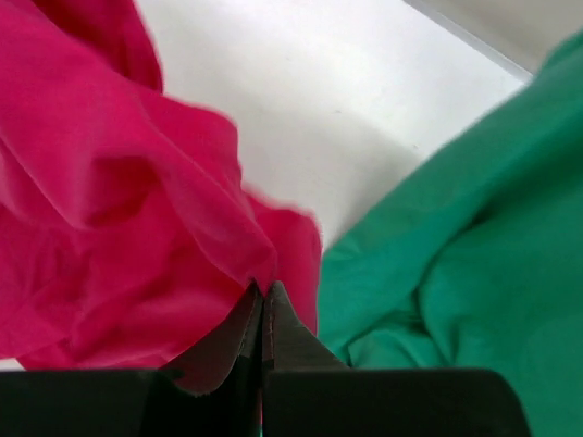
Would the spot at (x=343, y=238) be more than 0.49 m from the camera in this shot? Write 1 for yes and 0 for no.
0

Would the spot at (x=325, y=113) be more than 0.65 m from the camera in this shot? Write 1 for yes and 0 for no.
0

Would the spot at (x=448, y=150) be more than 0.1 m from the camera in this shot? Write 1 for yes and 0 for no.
1

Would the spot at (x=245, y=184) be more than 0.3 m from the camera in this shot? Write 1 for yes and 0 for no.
1

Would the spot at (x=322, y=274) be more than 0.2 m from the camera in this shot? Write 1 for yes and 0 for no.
1

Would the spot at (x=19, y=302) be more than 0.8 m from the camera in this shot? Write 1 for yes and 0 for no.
0

